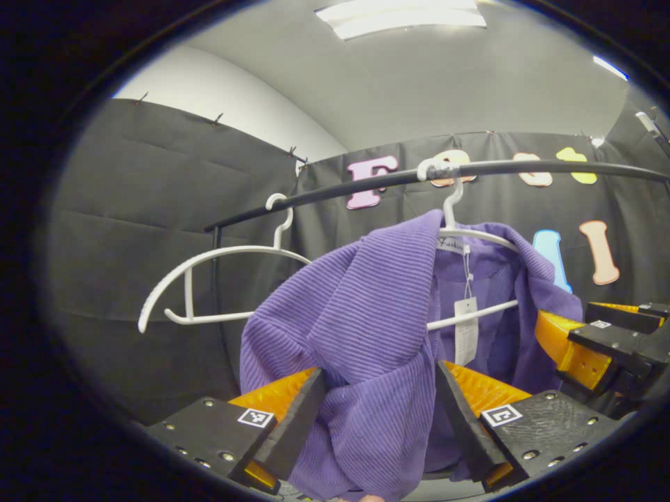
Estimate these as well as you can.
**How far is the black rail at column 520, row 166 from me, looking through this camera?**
17.4 centimeters

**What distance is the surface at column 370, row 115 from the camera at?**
209.4 centimeters

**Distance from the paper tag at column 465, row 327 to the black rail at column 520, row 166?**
22.7 centimeters

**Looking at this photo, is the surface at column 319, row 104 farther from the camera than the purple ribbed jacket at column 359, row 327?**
yep

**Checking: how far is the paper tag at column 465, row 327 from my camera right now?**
20.5 centimeters

